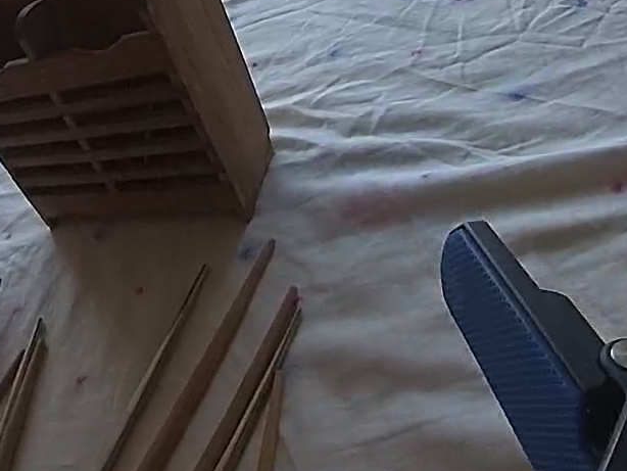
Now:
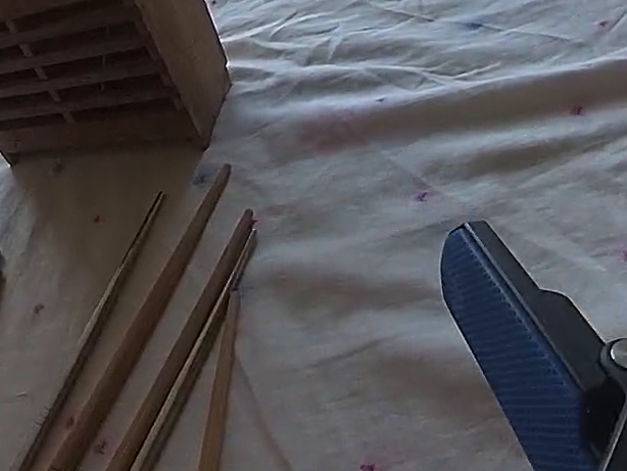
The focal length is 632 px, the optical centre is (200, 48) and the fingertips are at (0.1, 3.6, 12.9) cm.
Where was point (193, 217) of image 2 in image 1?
[237, 293]
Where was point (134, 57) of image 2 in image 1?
[179, 133]
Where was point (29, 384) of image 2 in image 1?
[73, 454]
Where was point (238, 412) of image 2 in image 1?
out of view
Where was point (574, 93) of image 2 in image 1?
[616, 169]
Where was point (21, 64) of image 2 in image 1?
[64, 135]
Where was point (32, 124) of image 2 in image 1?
[73, 191]
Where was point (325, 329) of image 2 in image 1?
[369, 410]
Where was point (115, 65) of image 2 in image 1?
[160, 140]
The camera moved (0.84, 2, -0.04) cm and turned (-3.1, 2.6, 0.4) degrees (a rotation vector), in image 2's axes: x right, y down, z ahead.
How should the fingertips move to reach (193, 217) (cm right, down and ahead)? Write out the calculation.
Same point in image 1: (237, 293)
Lens distortion: too large to triangulate
Depth by eye ≈ 27.9 cm
Right of the camera ≈ -0.4 cm
Down from the camera ≈ 7.7 cm
Offset = (right, down, depth) - fingertips = (-0.4, 7.7, 27.9) - (0.1, 3.6, 12.9) = (-0.5, 4.1, 15.0) cm
Between the fingers? no
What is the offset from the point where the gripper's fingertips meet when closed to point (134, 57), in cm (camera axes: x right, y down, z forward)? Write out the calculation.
Same point in image 1: (179, 133)
Lens distortion: small
Without the rotation = (179, 133) rotated by (3.1, -2.6, -0.4) degrees = (151, 99)
Disparity in y = 99 - 57 = 42 px
Pixels from centre = 99 - 48 = 51 px
Depth = (focal length × move down - pixels from centre × move ahead) / disparity = (632 × 2 - 51 × (-0.04)) / 42 = (1264 - (-2.04)) / 42 = 1266.04 / 42 = 30.1 cm
Right of the camera = (x - centre x) × depth / focal length = (134 - 200) × 30.1 / 632 = -3.1 cm
Down from the camera = (y - centre y) × depth / focal length = (57 - 48) × 30.1 / 632 = 0.4 cm
Offset = (right, down, depth) - fingertips = (-3.1, 0.4, 30.1) - (0.1, 3.6, 12.9) = (-3.2, -3.2, 17.2) cm
Between the fingers? no
